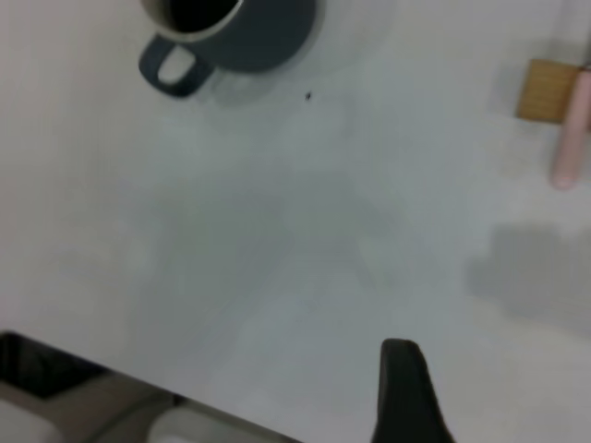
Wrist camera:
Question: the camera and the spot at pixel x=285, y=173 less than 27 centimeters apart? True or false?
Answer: False

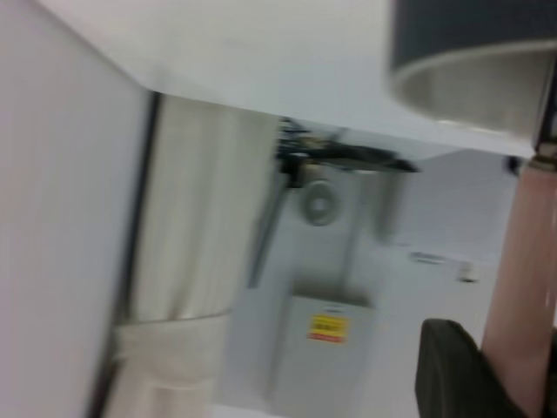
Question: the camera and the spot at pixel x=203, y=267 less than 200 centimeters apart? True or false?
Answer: True

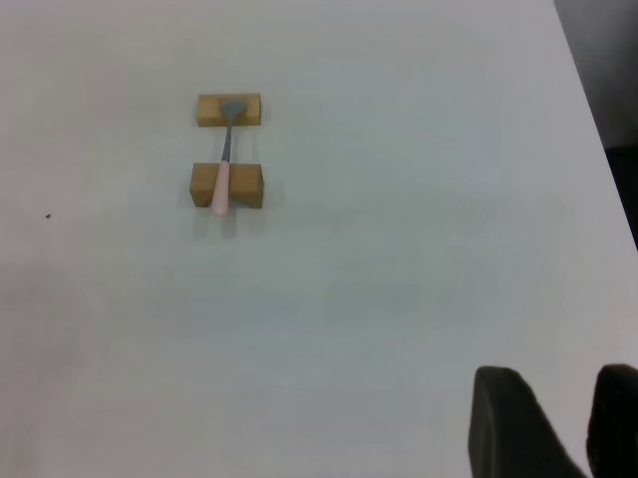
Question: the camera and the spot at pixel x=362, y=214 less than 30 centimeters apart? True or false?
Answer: False

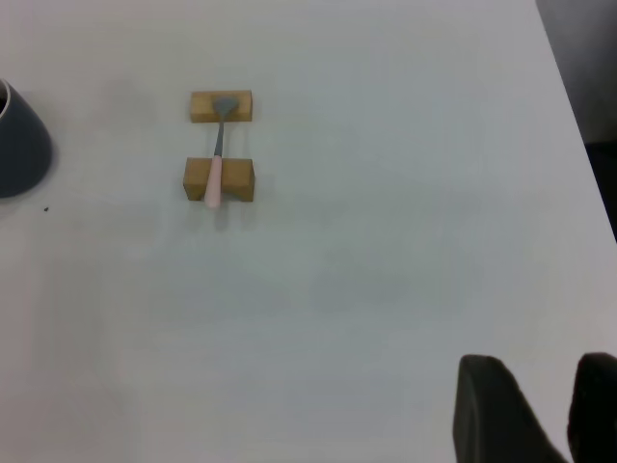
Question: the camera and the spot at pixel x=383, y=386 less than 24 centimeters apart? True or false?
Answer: False

